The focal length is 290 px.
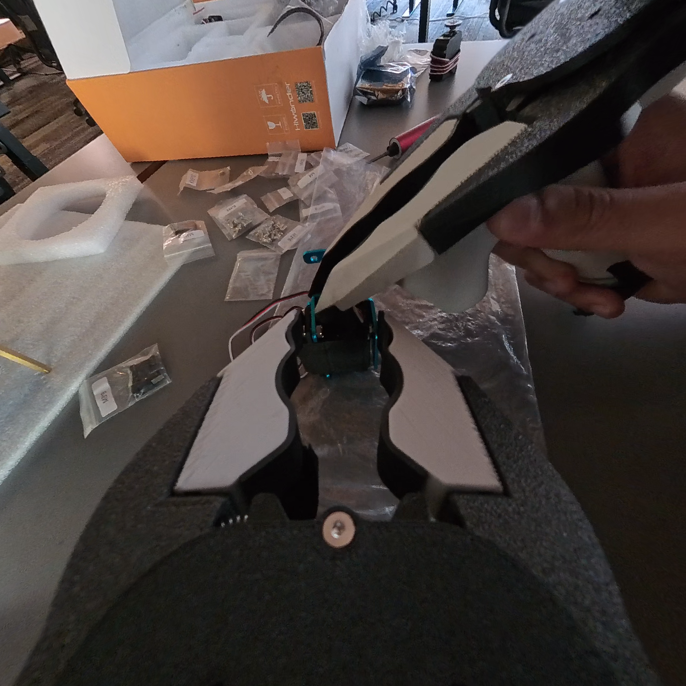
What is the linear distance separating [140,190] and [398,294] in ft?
1.082

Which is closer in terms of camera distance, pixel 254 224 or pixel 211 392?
pixel 211 392

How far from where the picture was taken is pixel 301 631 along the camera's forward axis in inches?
1.59

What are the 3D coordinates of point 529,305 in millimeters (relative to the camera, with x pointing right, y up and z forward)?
(128, 26, 198)

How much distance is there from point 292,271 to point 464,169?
0.167 m

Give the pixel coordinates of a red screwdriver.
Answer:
[412,139]

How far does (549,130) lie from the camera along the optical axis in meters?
0.075

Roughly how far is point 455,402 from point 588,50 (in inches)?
3.94

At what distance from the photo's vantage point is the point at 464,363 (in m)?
0.182

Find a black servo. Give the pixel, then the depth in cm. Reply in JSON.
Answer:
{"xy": [336, 358], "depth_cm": 15.6}

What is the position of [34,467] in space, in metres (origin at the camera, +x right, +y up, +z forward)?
(-0.194, -0.079, 0.181)

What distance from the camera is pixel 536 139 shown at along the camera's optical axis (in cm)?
7.7

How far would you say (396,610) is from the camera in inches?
1.67

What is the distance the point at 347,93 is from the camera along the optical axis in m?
0.365

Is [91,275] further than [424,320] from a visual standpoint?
Yes

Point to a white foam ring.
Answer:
[63, 215]

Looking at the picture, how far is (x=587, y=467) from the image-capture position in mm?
146

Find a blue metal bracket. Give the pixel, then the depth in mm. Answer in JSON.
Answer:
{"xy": [312, 317], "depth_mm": 142}

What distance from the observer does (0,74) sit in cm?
314.8

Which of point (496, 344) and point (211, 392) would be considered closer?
point (211, 392)

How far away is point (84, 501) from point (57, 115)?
4.296 m

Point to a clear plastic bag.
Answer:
(464, 334)
